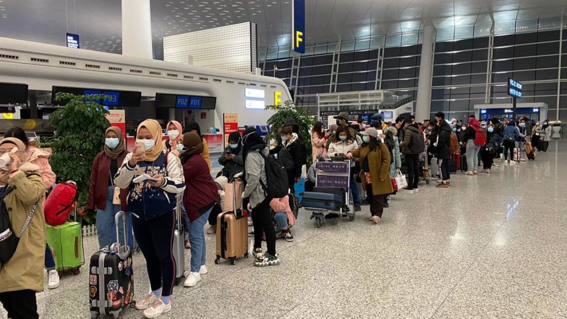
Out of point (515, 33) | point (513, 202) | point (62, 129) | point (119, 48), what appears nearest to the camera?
point (62, 129)

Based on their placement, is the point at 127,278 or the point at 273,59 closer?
the point at 127,278

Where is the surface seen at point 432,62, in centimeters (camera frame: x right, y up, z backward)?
(1024, 667, -2745)

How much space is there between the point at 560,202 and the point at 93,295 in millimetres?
7866

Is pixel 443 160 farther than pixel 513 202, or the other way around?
pixel 443 160

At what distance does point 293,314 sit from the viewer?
3.09 m

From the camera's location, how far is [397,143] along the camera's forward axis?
7945 mm

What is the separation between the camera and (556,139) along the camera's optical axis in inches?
1126

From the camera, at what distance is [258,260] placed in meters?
4.26

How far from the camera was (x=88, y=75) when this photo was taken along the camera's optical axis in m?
9.10

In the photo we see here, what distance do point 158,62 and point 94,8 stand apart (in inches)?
509

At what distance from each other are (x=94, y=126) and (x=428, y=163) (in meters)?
9.84

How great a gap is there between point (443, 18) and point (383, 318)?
2460 centimetres

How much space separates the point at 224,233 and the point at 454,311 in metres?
2.32

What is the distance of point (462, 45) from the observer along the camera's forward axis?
2720cm

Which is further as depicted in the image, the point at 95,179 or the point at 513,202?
the point at 513,202

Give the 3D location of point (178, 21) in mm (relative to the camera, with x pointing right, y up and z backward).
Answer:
(-6143, 8081, -23438)

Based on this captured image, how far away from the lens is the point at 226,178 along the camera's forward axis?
15.4 feet

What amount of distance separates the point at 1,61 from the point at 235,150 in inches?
231

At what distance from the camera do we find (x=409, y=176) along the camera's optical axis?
362 inches

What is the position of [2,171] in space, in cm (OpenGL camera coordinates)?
(-161, -7, -229)

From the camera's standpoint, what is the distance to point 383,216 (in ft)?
21.7

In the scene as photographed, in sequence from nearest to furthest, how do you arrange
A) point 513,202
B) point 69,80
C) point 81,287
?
point 81,287 → point 513,202 → point 69,80
